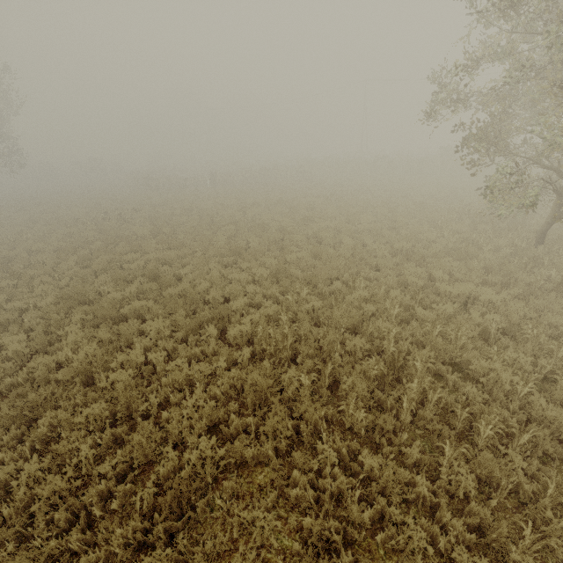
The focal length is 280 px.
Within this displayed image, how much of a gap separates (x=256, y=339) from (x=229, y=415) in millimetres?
1959

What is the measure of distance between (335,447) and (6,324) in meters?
9.97

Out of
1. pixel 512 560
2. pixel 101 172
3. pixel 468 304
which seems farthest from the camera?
pixel 101 172

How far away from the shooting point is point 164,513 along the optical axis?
364 cm

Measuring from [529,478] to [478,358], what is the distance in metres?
2.32

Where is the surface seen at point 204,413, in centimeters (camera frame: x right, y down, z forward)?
(-138, 238, 506)

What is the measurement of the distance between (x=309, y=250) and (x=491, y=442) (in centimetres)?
866

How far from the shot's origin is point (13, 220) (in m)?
22.0

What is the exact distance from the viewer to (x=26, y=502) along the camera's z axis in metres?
4.14

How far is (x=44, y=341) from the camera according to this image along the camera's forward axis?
293 inches

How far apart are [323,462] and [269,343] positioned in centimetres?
275

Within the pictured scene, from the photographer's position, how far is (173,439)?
491cm

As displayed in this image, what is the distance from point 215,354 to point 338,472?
3.89m

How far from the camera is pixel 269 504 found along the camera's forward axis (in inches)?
154

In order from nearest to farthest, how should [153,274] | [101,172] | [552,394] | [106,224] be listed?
[552,394] < [153,274] < [106,224] < [101,172]

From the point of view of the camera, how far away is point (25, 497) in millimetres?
4098

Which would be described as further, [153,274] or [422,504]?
[153,274]

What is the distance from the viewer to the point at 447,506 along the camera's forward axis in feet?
12.6

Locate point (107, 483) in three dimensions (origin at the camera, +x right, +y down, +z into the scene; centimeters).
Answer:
(-267, 310, 432)

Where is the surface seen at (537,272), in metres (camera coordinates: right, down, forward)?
(8.19, -0.30, 9.02)

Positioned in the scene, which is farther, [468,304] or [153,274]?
[153,274]

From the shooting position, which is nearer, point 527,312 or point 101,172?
point 527,312

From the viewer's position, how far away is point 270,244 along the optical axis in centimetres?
1345
